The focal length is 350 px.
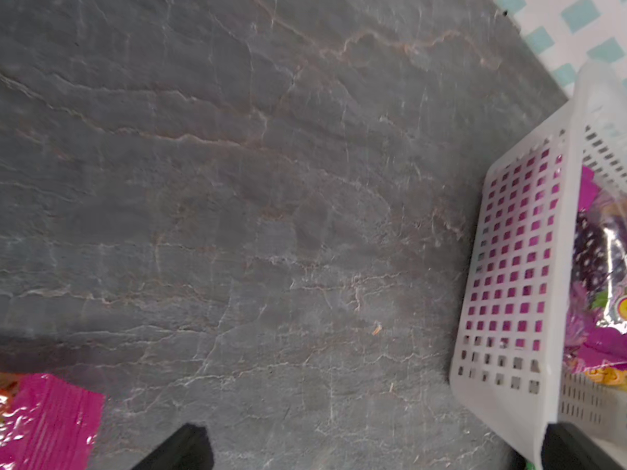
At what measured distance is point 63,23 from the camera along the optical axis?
0.191 m

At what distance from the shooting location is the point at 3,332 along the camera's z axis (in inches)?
6.61

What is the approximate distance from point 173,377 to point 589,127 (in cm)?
32.3

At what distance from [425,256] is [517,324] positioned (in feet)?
0.280

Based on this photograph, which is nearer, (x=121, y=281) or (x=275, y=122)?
(x=121, y=281)

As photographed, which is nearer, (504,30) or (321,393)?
(321,393)

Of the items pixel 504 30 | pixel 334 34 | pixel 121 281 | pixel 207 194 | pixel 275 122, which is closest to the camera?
pixel 121 281

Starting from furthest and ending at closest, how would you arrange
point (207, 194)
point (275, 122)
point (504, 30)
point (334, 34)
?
point (504, 30), point (334, 34), point (275, 122), point (207, 194)

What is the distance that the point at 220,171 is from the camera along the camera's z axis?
8.27 inches

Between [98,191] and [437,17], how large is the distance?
287 mm

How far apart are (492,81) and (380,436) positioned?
314mm

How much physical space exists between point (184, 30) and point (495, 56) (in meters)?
0.285

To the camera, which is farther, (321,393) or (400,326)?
(400,326)

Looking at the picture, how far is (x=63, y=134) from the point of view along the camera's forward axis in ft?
0.606

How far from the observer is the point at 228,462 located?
0.628 ft

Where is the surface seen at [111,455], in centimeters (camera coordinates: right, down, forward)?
(-9.1, 9.6, 17.5)

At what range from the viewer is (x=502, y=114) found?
325mm

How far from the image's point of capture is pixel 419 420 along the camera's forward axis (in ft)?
0.795

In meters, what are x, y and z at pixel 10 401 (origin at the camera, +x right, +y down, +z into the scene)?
(-0.113, 0.060, 0.152)

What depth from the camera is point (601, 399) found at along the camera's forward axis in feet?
1.103

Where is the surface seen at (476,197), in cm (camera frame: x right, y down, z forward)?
(14.7, -3.2, 29.5)

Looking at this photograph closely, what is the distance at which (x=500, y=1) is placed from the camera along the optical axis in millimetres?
377

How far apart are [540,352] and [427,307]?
10.3cm
